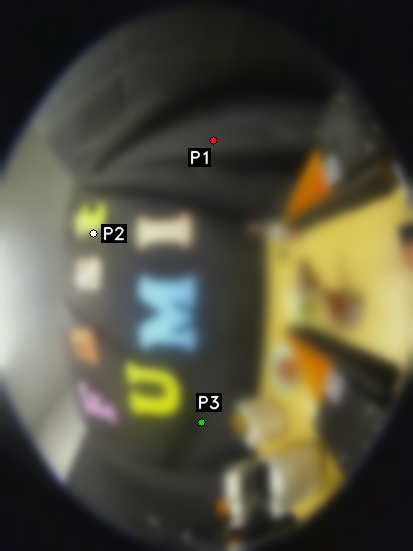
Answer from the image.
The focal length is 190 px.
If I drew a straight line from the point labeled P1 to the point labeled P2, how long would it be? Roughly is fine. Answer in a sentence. A string stretched from the point labeled P1 to the point labeled P2 would measure 801 millimetres.
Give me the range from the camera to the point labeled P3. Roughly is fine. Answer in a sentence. In camera coordinates, the point labeled P3 has a depth of 781 millimetres.
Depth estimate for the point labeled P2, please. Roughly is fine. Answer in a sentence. The distance between the lens and the point labeled P2 is 789 millimetres.
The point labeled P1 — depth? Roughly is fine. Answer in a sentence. Measured from the camera, the point labeled P1 is 607 millimetres away.
